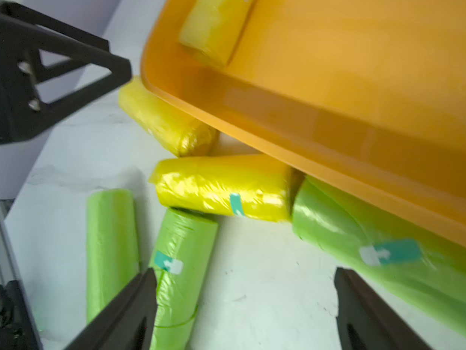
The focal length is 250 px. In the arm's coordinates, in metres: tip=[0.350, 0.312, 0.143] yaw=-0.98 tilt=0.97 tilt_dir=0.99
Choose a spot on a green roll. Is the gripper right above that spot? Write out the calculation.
Green roll: at (392, 264)
Going straight down, the gripper lands at: (323, 272)
Error right in the image ≈ 0.049 m
Error up in the image ≈ 0.007 m
Image right, in the arm's axes = (cos(yaw), sin(yaw)) = (cos(-0.98), sin(-0.98)) = (0.557, -0.830)
Image up, in the arm's axes = (-sin(yaw), cos(yaw)) = (0.830, 0.557)
Move = error right * image right + error up * image up = 0.049 * (0.557, -0.830) + 0.007 * (0.830, 0.557) = (0.033, -0.037) m
Target = tip + move = (0.350, 0.312) + (0.033, -0.037) = (0.383, 0.275) m
Length of the move = sqrt(0.033^2 + (-0.037)^2) = 0.050 m
Lined up (within 0.02 m)? 0.050 >= 0.02, so no
